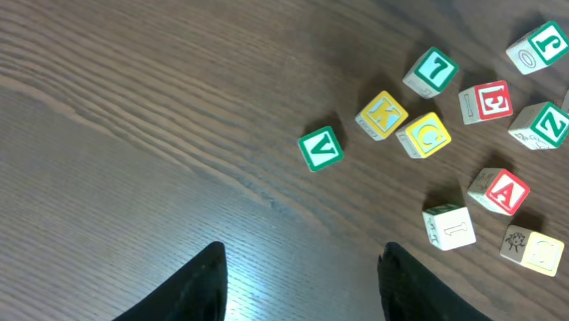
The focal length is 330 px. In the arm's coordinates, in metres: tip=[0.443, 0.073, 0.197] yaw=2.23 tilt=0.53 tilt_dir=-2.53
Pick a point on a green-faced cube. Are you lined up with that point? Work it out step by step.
Green-faced cube: pixel (541, 127)
Going straight down, the gripper lands at: (293, 200)
Offset right in the image ≈ 0.208 m
Offset up in the image ≈ 0.065 m
Image right, in the arm's axes = (cos(yaw), sin(yaw)) = (cos(2.23), sin(2.23)) = (-0.612, 0.790)
Image up, in the arm's axes = (-sin(yaw), cos(yaw)) = (-0.790, -0.612)
Move = offset right × image right + offset up × image up = 0.208 × (-0.612, 0.790) + 0.065 × (-0.790, -0.612) = (-0.179, 0.125) m
New position = tip + move = (0.443, 0.073) + (-0.179, 0.125) = (0.264, 0.198) m
Distance to move = √((-0.179)² + 0.125²) = 0.218 m
Lined up (within 0.02 m)? 0.218 ≥ 0.02, so no
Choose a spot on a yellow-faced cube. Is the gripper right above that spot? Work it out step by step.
Yellow-faced cube: pixel (381, 116)
Going straight down, the gripper lands at: (293, 200)
Offset right in the image ≈ 0.072 m
Offset up in the image ≈ 0.073 m
Image right, in the arm's axes = (cos(yaw), sin(yaw)) = (cos(2.23), sin(2.23)) = (-0.612, 0.790)
Image up, in the arm's axes = (-sin(yaw), cos(yaw)) = (-0.790, -0.612)
Move = offset right × image right + offset up × image up = 0.072 × (-0.612, 0.790) + 0.073 × (-0.790, -0.612) = (-0.102, 0.012) m
New position = tip + move = (0.443, 0.073) + (-0.102, 0.012) = (0.341, 0.085) m
Distance to move = √((-0.102)² + 0.012²) = 0.103 m
Lined up (within 0.02 m)? 0.103 ≥ 0.02, so no
